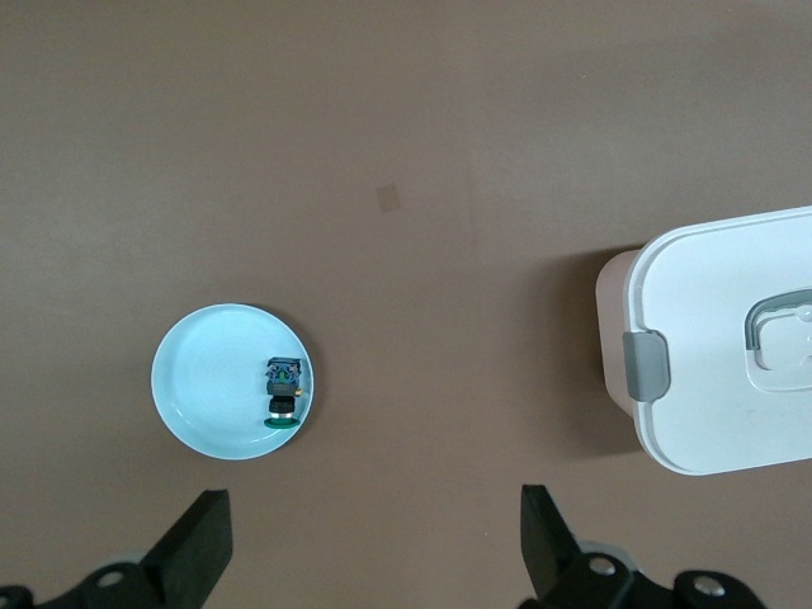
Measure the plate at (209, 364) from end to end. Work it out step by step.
Actual size ≈ 18.5 cm
Opposite edges: (151, 381), (312, 381)
Apparent size = 312 - 151 = 161 px
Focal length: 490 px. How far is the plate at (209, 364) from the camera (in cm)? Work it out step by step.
Distance = focal length * actual size / apparent size = 490 * 18.5 / 161 = 56.3 cm
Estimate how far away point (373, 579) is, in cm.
62.1
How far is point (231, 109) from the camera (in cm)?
55.3
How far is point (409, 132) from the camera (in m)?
0.565
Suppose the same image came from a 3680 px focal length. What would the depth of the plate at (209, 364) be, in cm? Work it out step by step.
Distance = focal length * actual size / apparent size = 3680 * 18.5 / 161 = 422.9 cm
